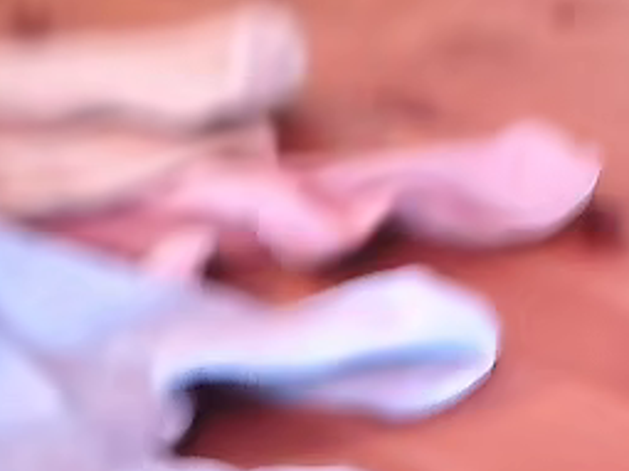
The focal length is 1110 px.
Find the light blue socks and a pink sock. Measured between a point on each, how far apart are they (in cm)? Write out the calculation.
Light blue socks: pixel (122, 400), depth ≈ 40.6 cm
Pink sock: pixel (420, 191), depth ≈ 41.5 cm
Offset across the image ≈ 13.3 cm
Depth offset = 41.5 - 40.6 = 0.9 cm
Total distance = √(offset across the image² + depth offset²) = √(13.3² + 0.9²) = 13.3 cm
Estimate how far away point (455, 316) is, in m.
0.371
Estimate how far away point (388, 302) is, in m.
0.376
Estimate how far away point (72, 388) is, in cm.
41.8
